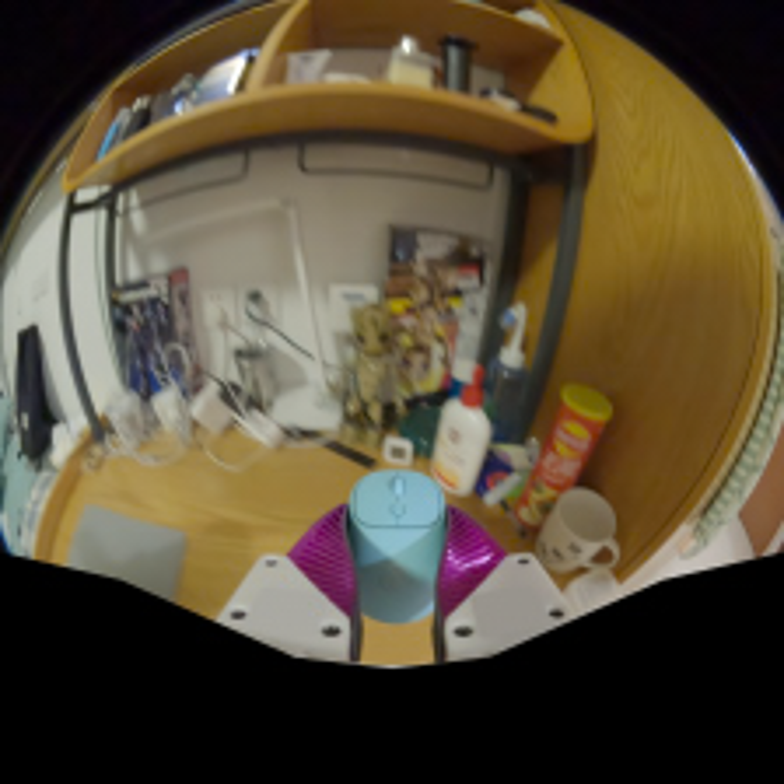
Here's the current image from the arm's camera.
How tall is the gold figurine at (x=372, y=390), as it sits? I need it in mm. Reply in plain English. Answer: I'd say 217 millimeters.
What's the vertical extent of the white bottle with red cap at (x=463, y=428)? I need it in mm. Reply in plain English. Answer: I'd say 163 millimeters.
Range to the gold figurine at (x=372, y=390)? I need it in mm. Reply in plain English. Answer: Its depth is about 526 millimeters.
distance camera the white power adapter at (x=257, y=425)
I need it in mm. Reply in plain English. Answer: The white power adapter at (x=257, y=425) sits about 499 millimeters away.
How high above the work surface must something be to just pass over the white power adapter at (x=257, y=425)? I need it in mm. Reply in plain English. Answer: Its top is 45 millimeters up.
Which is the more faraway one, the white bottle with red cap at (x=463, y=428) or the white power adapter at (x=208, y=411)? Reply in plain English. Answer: The white power adapter sits farther back.
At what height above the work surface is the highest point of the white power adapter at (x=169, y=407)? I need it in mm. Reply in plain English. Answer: It reaches 62 millimeters.
